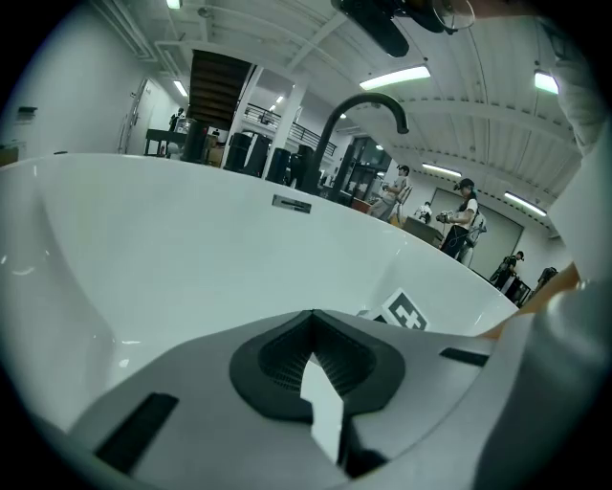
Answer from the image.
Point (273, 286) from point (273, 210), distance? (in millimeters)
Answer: 236
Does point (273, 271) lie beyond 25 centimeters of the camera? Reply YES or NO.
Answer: YES.
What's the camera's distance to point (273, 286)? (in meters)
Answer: 0.44
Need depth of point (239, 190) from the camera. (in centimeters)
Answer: 29
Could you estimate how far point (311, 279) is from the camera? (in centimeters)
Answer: 51
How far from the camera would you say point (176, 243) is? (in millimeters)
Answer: 253
